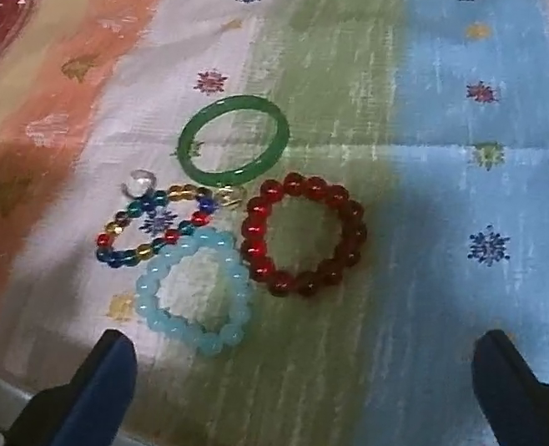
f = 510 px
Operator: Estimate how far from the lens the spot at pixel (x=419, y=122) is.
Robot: Approx. 12 inches
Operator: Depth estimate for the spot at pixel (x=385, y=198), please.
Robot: Approx. 11 inches
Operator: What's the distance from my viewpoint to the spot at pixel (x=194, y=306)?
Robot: Approx. 11 inches
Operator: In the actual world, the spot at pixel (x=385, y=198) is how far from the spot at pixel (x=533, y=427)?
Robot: Approx. 8 inches
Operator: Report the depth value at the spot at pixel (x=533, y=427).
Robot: Approx. 3 inches
